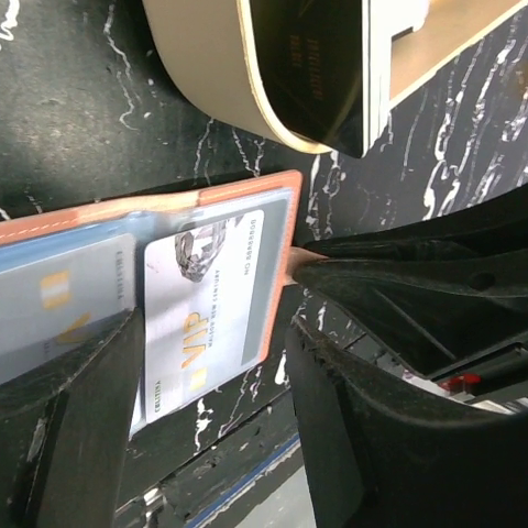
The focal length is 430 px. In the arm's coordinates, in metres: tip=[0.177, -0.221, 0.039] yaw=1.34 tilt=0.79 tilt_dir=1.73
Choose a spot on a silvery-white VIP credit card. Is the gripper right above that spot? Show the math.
Silvery-white VIP credit card: pixel (201, 268)
Spot straight below the gripper: (182, 299)
Gap right in the picture: about 0.009 m
Gap up in the picture: about 0.009 m
Picture right, in the arm's axes = (cos(yaw), sin(yaw)) = (cos(1.34), sin(1.34)) = (0.229, 0.973)
Picture up, in the arm's axes = (-sin(yaw), cos(yaw)) = (-0.973, 0.229)
Move = gap right * picture right + gap up * picture up = 0.009 * (0.229, 0.973) + 0.009 * (-0.973, 0.229) = (-0.007, 0.011) m
Goal = tip + move = (0.177, -0.221) + (-0.007, 0.011) = (0.170, -0.210) m
Length of the move = sqrt((-0.007)^2 + 0.011^2) = 0.013 m
Lined up (within 0.02 m)? 0.013 < 0.02, so yes
